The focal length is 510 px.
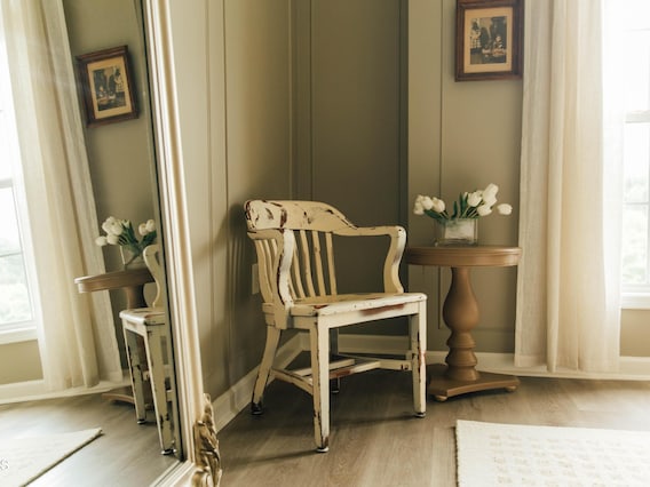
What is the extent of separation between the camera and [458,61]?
258 cm

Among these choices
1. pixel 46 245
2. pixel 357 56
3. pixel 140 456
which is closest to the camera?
pixel 46 245

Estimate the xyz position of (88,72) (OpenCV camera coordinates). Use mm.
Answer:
(-484, -351, 1062)

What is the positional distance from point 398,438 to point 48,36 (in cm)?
159

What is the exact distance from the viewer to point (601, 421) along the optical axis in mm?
1971

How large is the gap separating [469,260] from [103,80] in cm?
157

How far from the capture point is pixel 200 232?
1.87m

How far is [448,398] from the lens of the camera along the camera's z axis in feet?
7.27

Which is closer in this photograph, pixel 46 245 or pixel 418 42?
pixel 46 245

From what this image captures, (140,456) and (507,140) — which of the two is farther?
(507,140)

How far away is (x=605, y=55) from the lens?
2404mm

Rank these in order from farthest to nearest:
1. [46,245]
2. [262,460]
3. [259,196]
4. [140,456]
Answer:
[259,196]
[262,460]
[140,456]
[46,245]

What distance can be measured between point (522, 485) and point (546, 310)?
126 cm

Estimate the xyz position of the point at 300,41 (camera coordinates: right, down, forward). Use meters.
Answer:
(-0.14, -1.20, 3.04)

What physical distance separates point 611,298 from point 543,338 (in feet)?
1.24

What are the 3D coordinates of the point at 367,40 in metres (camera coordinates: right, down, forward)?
(0.25, -1.18, 2.96)

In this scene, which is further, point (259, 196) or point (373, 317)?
point (259, 196)

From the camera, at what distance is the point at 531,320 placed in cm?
256

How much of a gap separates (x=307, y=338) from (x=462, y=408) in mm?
1303

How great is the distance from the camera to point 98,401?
41.8 inches

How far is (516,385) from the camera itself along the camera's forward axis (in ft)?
7.58

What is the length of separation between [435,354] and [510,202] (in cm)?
90

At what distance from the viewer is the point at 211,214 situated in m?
1.97
